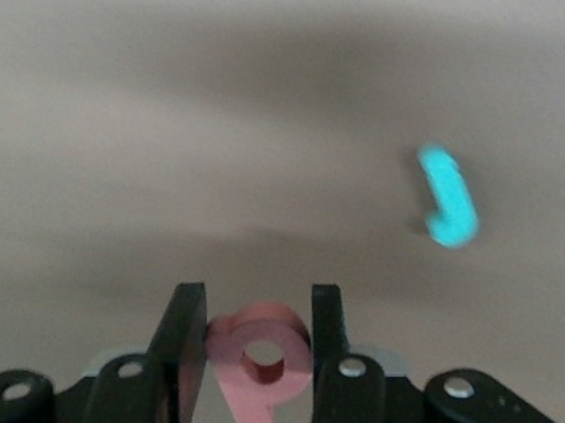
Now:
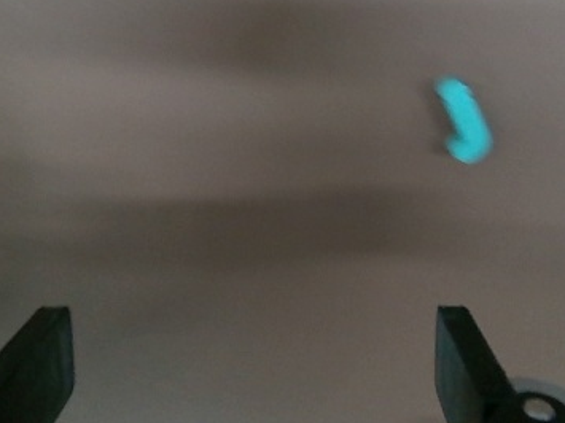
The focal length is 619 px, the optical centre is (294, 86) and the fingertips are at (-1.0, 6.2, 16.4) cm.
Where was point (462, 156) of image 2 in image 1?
[442, 238]
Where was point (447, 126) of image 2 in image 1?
[429, 202]
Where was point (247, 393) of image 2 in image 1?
out of view
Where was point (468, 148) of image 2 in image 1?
[450, 230]
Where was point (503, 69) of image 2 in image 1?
[498, 143]
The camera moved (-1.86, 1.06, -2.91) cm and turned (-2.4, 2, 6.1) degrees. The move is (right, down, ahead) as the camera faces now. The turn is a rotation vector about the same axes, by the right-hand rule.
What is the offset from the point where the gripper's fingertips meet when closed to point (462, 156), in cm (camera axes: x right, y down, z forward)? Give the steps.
Same point in image 1: (442, 238)
Lens distortion: small
With the camera's turn undone = (442, 238) rotated by (2.4, -2, -6.1) degrees = (432, 195)
Disparity in y = 195 - 156 = 39 px
Pixels from centre = 195 - 86 = 109 px
Depth = (focal length × move down - pixels from centre × move ahead) / disparity = (619 × 1.06 - 109 × (-2.91)) / 39 = (656.14 - (-317.19)) / 39 = 973.33 / 39 = 25.0 cm
Right of the camera = (x - centre x) × depth / focal length = (462 - 294) × 25.0 / 619 = 6.8 cm
Down from the camera = (y - centre y) × depth / focal length = (156 - 86) × 25.0 / 619 = 2.8 cm
Offset = (right, down, depth) - fingertips = (6.8, 2.8, 25.0) - (-1.0, 6.2, 16.4) = (7.8, -3.4, 8.6) cm
Between the fingers? no
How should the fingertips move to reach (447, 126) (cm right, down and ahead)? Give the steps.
Same point in image 1: (429, 202)
Lens distortion: small
With the camera's turn undone = (429, 202) rotated by (2.4, -2, -6.1) degrees = (416, 161)
Disparity in y = 161 - 126 = 35 px
Pixels from centre = 161 - 86 = 75 px
Depth = (focal length × move down - pixels from centre × move ahead) / disparity = (619 × 1.06 - 75 × (-2.91)) / 35 = (656.14 - (-218.25)) / 35 = 874.39 / 35 = 25.0 cm
Right of the camera = (x - centre x) × depth / focal length = (447 - 294) × 25.0 / 619 = 6.2 cm
Down from the camera = (y - centre y) × depth / focal length = (126 - 86) × 25.0 / 619 = 1.6 cm
Offset = (right, down, depth) - fingertips = (6.2, 1.6, 25.0) - (-1.0, 6.2, 16.4) = (7.2, -4.6, 8.6) cm
Between the fingers? no
